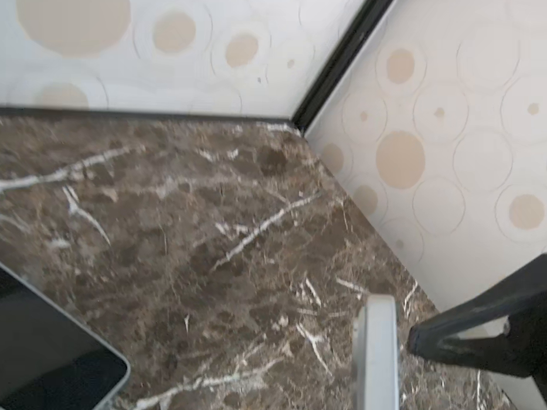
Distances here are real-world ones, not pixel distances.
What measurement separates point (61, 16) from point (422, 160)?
1.762 feet

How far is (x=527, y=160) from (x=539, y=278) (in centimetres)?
52.8

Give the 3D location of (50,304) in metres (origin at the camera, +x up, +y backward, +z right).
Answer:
(-0.076, -0.366, -0.169)

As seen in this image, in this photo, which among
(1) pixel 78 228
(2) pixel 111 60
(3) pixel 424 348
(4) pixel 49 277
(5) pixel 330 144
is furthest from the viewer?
(5) pixel 330 144

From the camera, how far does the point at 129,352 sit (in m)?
0.374

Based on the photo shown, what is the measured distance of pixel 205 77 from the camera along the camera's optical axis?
2.159 ft

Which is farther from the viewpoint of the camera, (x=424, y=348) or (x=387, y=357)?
(x=424, y=348)

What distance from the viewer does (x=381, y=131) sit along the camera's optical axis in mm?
754

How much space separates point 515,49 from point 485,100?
0.272 feet

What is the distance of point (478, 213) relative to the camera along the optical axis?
642 mm

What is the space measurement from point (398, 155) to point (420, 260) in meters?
0.199

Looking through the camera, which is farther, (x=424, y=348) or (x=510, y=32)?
(x=510, y=32)

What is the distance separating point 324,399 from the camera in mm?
421

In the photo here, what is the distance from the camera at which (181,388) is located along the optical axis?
1.215ft

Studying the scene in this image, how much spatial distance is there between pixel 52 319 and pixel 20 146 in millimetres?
190

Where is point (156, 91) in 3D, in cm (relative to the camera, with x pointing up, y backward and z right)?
(14.5, -63.1, -15.2)

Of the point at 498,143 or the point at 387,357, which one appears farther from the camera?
the point at 498,143

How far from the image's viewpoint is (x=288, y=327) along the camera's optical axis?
46.5cm

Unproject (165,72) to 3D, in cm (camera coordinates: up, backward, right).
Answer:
(16.6, -61.5, -13.5)

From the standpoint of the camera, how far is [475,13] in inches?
23.84

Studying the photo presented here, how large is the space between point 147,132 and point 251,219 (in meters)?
0.165

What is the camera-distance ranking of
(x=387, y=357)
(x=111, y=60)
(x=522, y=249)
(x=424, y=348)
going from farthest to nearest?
(x=522, y=249) > (x=111, y=60) > (x=424, y=348) > (x=387, y=357)

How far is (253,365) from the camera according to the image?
414 millimetres
